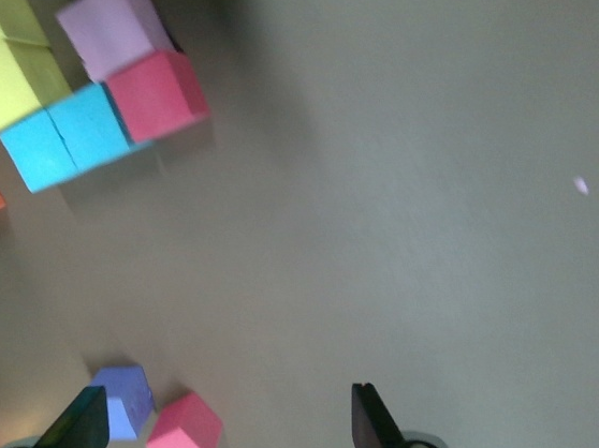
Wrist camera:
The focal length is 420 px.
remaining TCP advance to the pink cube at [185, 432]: 290 mm
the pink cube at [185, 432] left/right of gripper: Left
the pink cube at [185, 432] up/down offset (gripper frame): 198 mm down
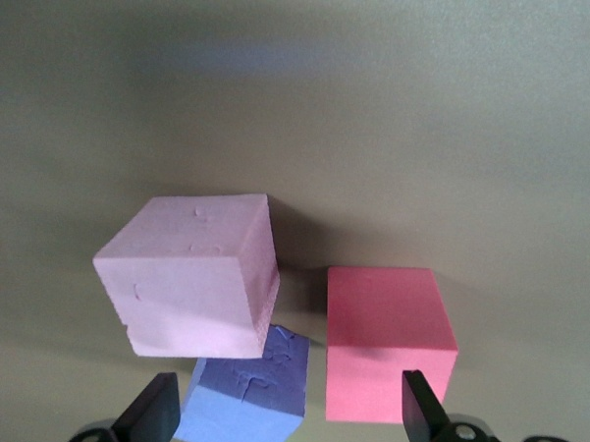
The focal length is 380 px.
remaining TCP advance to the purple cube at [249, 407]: 33 mm
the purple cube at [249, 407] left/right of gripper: Left
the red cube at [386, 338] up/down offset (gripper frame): 13 mm up
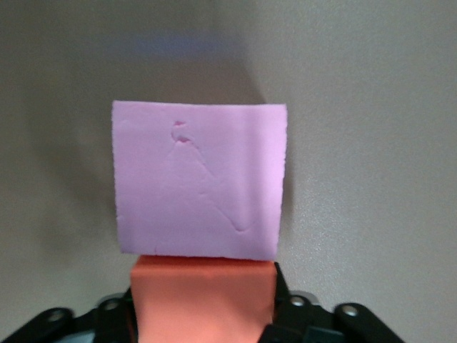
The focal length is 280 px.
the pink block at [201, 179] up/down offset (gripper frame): 64 mm up
